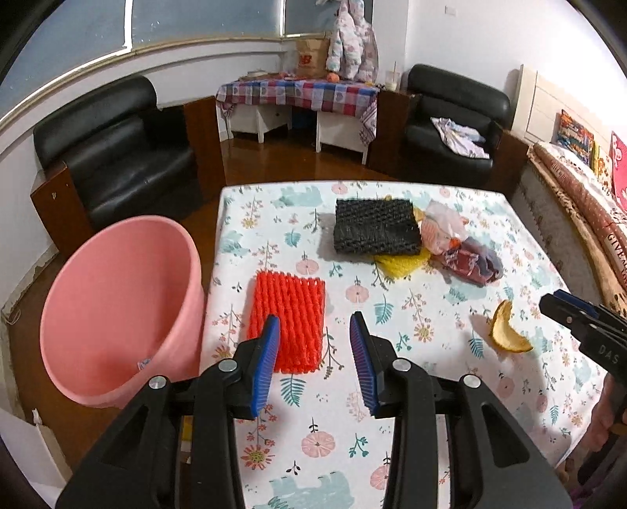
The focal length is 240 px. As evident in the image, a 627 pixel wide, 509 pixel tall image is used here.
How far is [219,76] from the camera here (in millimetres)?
1448

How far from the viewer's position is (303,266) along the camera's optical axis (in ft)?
0.825

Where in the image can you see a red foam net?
[288, 313]

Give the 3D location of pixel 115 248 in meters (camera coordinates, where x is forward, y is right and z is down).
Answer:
(0.239, -0.264, -0.012)

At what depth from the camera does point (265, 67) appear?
177.0cm

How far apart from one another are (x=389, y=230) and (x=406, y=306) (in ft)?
0.280

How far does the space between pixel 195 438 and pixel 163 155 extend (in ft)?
3.787

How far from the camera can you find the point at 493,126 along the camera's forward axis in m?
1.050

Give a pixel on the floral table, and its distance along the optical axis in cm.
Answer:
(321, 450), 13.0 cm

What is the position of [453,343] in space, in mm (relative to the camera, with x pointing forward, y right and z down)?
(190, 131, 81)

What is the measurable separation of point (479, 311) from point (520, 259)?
161 mm

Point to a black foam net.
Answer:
(374, 226)

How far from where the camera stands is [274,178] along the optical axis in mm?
1369

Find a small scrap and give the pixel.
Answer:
[144, 364]

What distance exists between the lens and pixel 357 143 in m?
1.463

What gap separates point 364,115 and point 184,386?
1513mm

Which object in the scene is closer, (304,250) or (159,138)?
(304,250)

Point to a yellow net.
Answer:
(401, 262)

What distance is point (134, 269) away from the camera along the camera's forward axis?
0.270 m

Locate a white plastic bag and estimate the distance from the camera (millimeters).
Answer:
(442, 229), 216 millimeters

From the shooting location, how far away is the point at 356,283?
0.783 ft

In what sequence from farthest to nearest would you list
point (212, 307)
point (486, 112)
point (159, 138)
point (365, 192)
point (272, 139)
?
point (272, 139), point (486, 112), point (159, 138), point (365, 192), point (212, 307)

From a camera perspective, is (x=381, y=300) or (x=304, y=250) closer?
(x=381, y=300)
